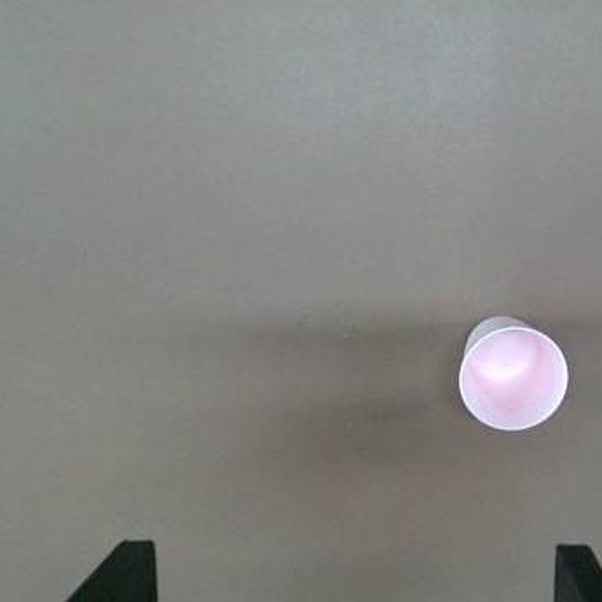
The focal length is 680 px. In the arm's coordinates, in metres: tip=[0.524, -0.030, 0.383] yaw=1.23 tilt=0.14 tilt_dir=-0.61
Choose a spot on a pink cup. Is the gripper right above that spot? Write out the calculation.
Pink cup: pixel (513, 367)
Spot straight below the gripper: (406, 273)
Offset right in the picture ~ 0.086 m
Offset up in the picture ~ -0.076 m
Picture right, in the arm's axes = (cos(yaw), sin(yaw)) = (cos(1.23), sin(1.23)) = (0.334, 0.942)
Picture up, in the arm's axes = (-sin(yaw), cos(yaw)) = (-0.942, 0.334)
Move = offset right * picture right + offset up * picture up = 0.086 * (0.334, 0.942) + (-0.076) * (-0.942, 0.334) = (0.100, 0.056) m
New position = tip + move = (0.524, -0.030) + (0.100, 0.056) = (0.624, 0.026) m
Length of the move = sqrt(0.100**2 + 0.056**2) = 0.115 m
Lined up (within 0.02 m)? 0.115 >= 0.02, so no
